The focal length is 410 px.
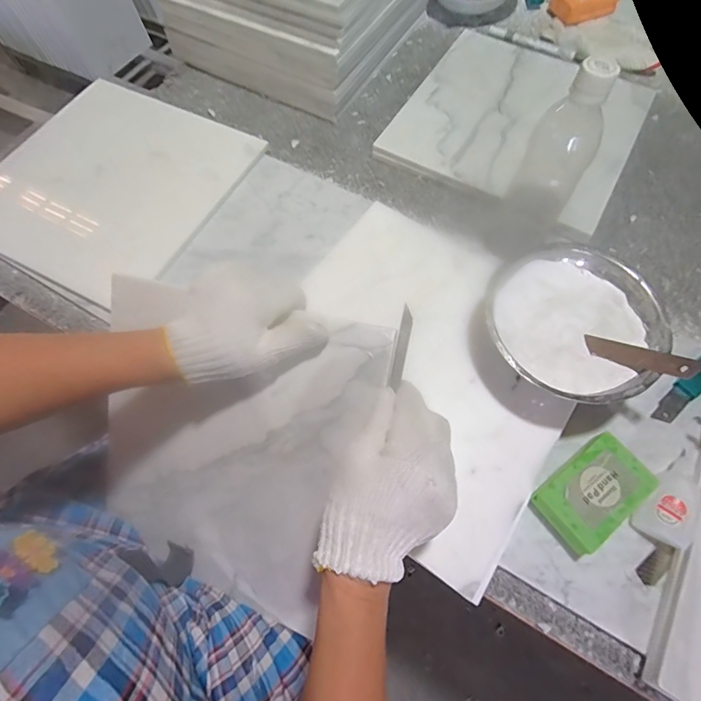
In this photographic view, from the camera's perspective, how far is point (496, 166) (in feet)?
1.788

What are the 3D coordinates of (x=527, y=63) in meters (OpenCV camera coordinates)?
(0.267, -0.431, 0.623)

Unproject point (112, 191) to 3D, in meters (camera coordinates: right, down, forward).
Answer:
(-0.316, -0.211, 0.550)

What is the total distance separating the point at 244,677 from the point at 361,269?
1.327ft

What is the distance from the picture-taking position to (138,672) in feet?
0.680

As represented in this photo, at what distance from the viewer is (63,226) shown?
20.66 inches

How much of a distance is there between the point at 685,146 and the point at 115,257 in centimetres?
78.2

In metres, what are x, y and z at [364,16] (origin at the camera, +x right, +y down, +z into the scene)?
(0.017, -0.429, 0.533)

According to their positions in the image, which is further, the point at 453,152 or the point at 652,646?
the point at 453,152

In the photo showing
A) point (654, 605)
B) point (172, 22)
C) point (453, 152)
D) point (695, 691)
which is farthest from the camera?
point (172, 22)

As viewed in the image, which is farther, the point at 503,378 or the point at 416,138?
the point at 416,138

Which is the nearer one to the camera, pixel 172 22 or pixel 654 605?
pixel 654 605

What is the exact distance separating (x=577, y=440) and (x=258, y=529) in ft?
1.059

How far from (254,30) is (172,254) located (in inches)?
13.13

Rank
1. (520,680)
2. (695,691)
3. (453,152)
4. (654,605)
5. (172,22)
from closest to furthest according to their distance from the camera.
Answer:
(695,691), (654,605), (453,152), (172,22), (520,680)

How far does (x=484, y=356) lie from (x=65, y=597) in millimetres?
369

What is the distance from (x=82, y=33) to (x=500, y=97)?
1.772m

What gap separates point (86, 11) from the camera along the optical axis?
59.26 inches

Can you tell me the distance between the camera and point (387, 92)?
0.634 m

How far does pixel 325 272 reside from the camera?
0.463 metres

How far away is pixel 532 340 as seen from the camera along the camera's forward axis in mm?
397

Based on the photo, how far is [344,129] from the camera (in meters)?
0.602

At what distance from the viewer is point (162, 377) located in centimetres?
33.2
